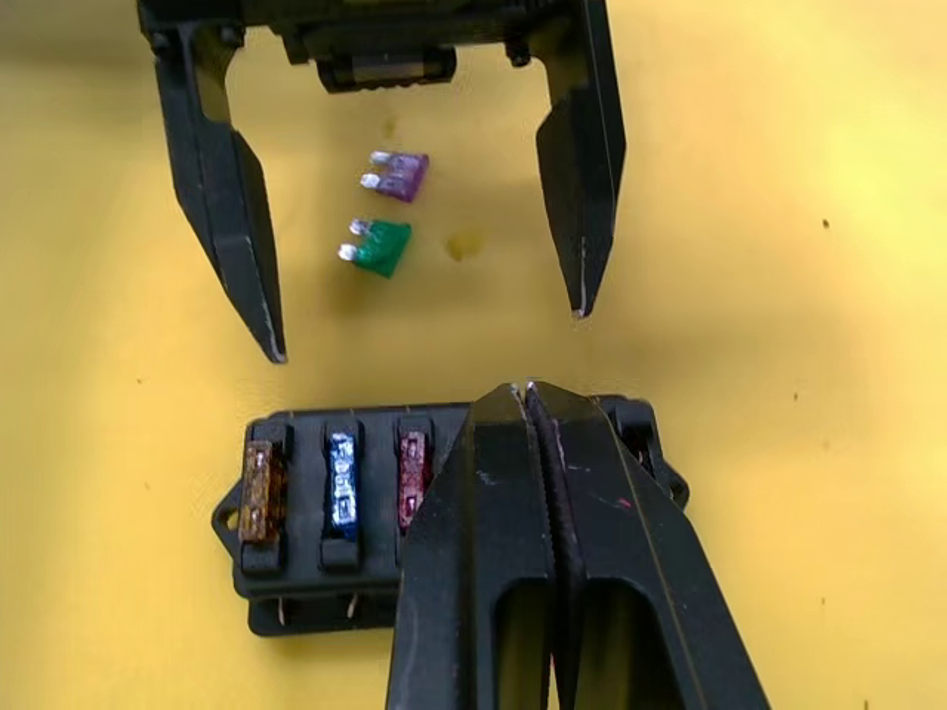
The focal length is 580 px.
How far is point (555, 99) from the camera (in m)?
0.15
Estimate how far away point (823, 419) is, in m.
0.16
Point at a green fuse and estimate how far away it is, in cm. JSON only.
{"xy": [382, 237], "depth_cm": 17.4}
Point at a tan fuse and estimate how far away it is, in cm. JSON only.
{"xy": [264, 469], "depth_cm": 11.2}
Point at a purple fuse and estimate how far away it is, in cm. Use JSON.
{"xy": [403, 170], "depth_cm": 18.7}
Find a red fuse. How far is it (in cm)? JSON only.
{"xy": [412, 462], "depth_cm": 11.3}
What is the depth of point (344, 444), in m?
0.11
